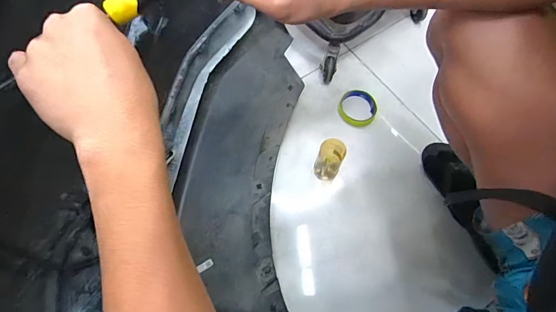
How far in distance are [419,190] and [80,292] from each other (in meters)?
0.623

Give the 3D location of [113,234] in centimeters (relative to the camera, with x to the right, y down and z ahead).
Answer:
(-10.3, 4.9, 22.3)

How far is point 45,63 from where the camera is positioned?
0.244 meters

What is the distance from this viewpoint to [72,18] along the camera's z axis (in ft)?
0.803

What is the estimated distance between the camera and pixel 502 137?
42.4 centimetres

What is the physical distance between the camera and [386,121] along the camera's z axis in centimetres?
81.4

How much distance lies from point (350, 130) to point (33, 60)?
652 mm

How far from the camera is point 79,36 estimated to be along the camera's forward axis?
0.243 m

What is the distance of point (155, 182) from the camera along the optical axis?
0.239 m

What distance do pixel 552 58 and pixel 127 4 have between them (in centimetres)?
43.1

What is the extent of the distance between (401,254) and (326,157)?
236 millimetres

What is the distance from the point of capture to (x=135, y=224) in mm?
225

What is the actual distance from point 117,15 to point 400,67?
0.711 meters

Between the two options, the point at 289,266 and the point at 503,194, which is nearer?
the point at 503,194

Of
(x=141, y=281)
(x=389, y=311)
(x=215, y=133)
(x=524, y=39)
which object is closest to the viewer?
(x=141, y=281)

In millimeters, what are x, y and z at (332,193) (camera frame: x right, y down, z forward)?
(112, 77, 732)

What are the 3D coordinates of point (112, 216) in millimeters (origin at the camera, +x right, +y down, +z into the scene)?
(-106, 39, 226)

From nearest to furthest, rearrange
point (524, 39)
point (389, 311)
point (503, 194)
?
point (524, 39)
point (503, 194)
point (389, 311)

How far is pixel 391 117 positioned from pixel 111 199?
70.7 cm

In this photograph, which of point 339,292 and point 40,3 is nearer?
point 40,3

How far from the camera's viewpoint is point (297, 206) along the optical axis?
71.5 cm

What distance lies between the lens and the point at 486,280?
63.2 cm

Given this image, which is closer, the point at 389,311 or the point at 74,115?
the point at 74,115
